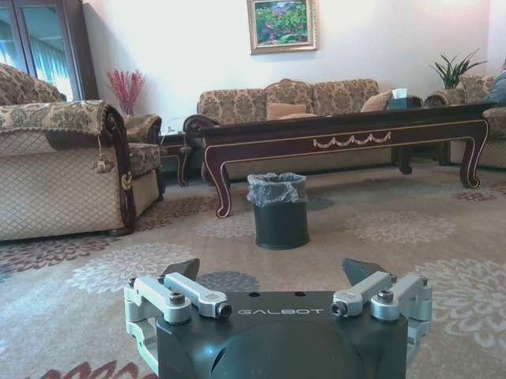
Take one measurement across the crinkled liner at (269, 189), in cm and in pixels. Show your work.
Real size ≈ 21.2 cm
Opposite edges: (249, 191), (304, 186)
Size in pixels = √((304 - 249)² + (191 - 186)²) = 55 px
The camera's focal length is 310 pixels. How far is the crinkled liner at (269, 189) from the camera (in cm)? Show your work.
Depth = focal length · real size / size in pixels = 310 · 21.2 / 55 = 119.5 cm
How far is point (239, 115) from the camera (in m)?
3.432
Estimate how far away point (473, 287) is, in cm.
82.0
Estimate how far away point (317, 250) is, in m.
1.173
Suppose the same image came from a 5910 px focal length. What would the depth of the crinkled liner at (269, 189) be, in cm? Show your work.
Depth = focal length · real size / size in pixels = 5910 · 21.2 / 55 = 2278.0 cm
